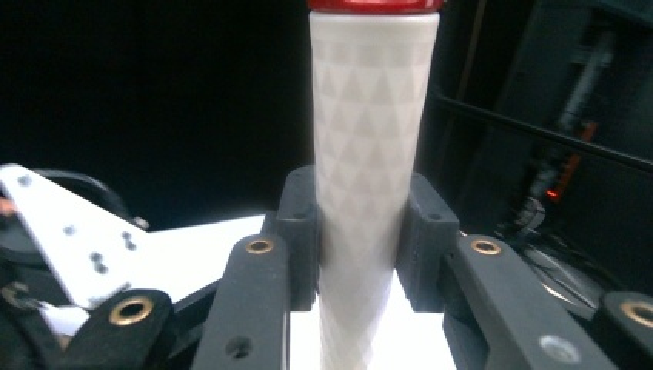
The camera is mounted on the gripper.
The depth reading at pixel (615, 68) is 155.0 centimeters.
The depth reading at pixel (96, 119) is 83.0 centimeters.
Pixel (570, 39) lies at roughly 129.2 centimeters from the camera.
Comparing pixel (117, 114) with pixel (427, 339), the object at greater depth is pixel (117, 114).
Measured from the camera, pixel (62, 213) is 14.9 centimeters away.
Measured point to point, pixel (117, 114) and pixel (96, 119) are 4.9 centimeters apart.
